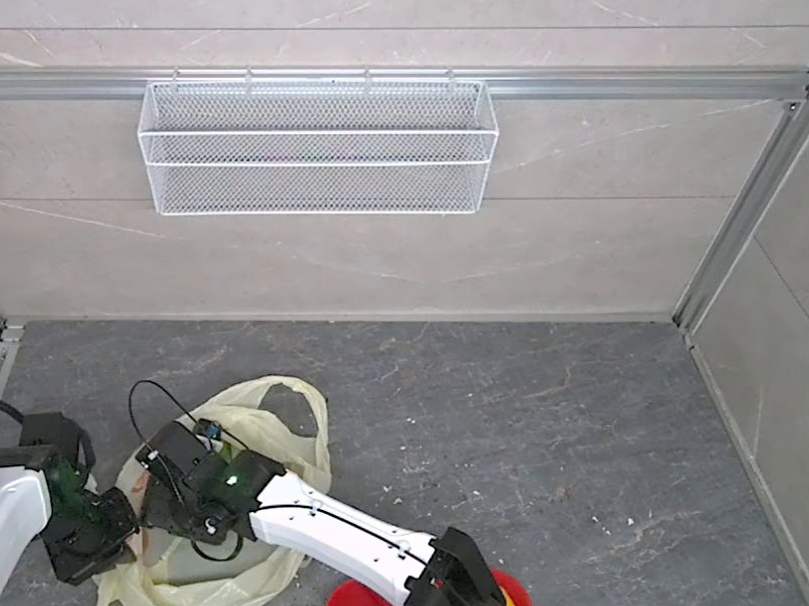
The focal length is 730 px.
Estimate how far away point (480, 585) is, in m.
0.668
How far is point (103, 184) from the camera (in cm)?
106.2
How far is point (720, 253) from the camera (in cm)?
113.6
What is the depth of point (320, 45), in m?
0.905
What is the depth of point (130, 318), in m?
1.247
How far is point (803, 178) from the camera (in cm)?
101.1
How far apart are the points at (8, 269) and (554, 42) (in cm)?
87.1
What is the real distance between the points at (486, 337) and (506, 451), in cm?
22.6
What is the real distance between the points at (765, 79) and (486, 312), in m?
0.502
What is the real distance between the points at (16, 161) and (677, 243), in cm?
100.8
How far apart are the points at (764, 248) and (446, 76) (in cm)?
56.7
